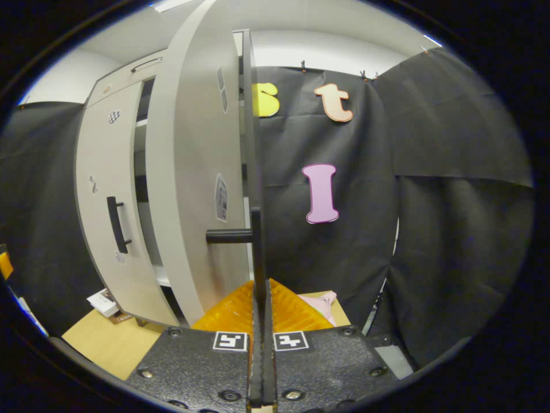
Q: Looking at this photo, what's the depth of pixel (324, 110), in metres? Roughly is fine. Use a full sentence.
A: Looking through the camera, pixel (324, 110) is about 0.81 metres away.
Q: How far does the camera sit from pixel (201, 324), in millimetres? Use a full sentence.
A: The distance between the lens and pixel (201, 324) is 72 millimetres.
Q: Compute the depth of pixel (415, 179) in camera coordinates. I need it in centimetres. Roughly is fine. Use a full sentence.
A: Pixel (415, 179) appears at a camera distance of 74 centimetres.
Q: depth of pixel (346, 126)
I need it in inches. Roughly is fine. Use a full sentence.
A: In this image, the depth of pixel (346, 126) is roughly 33 inches.
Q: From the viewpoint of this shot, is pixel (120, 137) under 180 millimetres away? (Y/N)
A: N
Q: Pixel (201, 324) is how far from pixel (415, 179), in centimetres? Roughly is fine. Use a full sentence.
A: A straight line from pixel (415, 179) to pixel (201, 324) would be 104 centimetres long.
